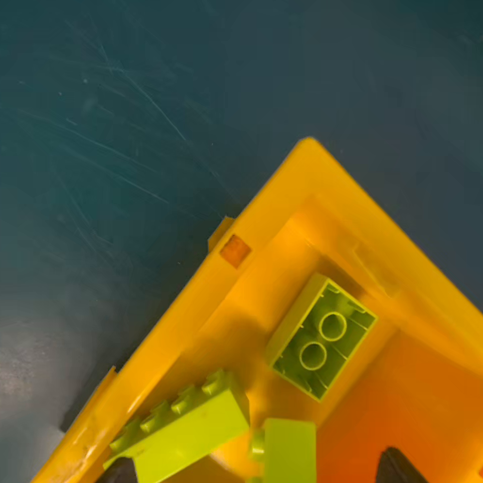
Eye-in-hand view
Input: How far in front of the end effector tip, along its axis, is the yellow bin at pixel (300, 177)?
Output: Approximately 3.3cm
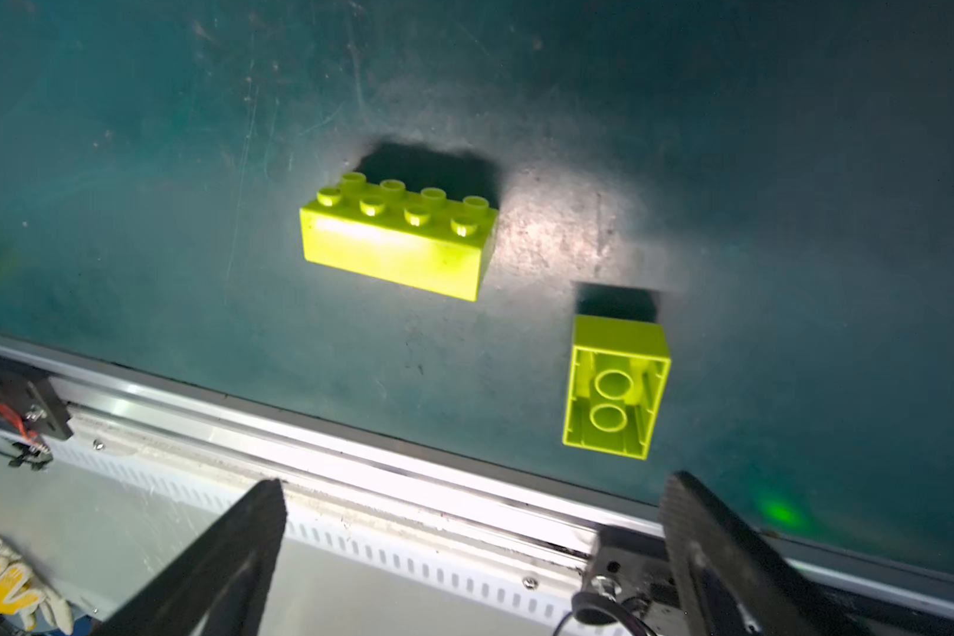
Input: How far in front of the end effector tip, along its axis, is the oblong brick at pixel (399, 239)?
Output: Approximately 5.6cm
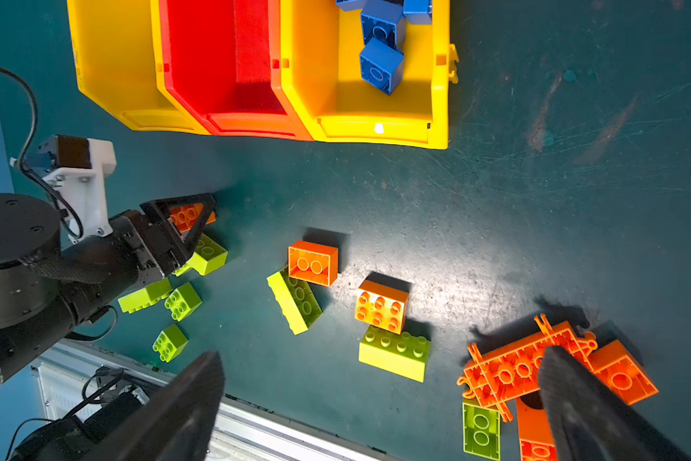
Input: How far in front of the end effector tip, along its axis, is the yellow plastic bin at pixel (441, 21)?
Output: Approximately 15.4cm
